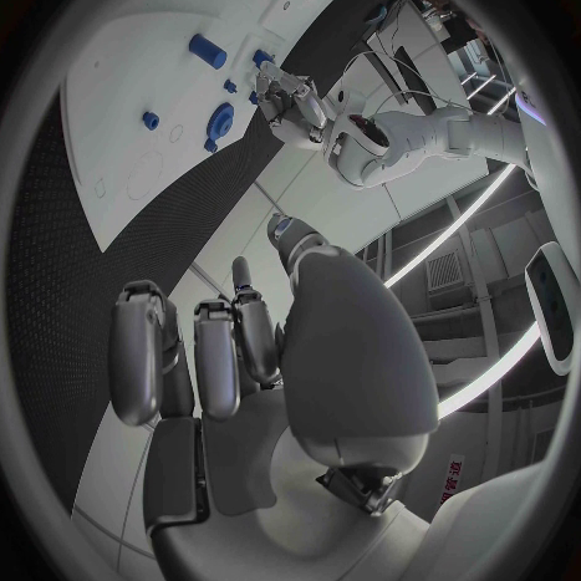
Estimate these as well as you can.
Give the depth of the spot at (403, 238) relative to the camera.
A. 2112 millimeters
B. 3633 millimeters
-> B
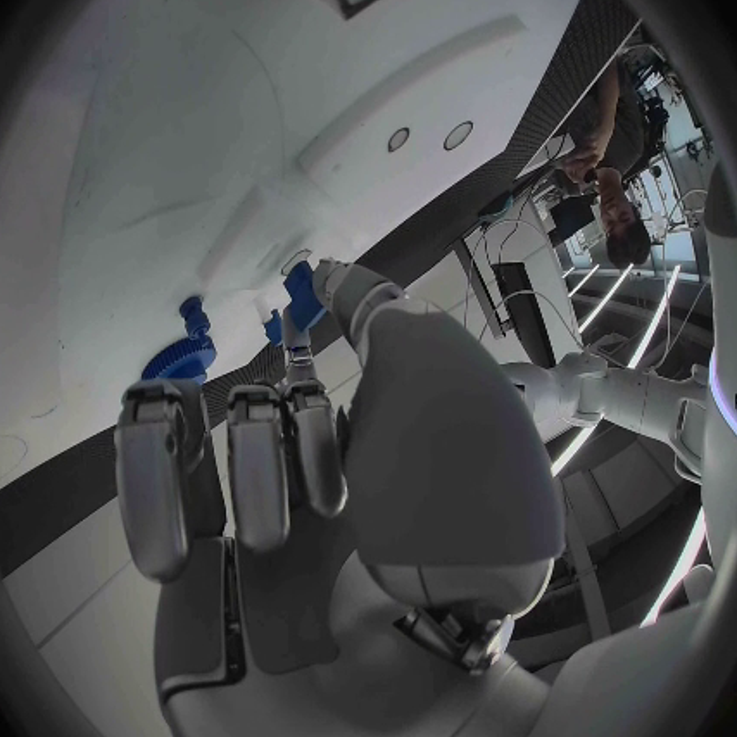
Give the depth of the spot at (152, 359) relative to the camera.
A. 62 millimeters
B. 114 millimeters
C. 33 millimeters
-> B
